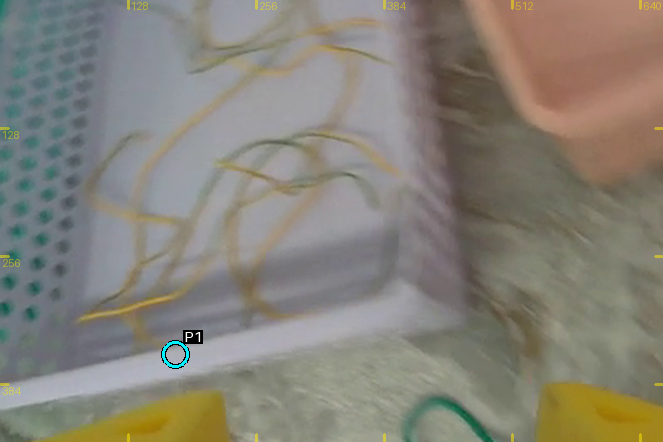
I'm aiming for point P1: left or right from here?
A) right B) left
B) left
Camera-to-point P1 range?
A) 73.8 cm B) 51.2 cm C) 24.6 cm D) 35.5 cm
C) 24.6 cm
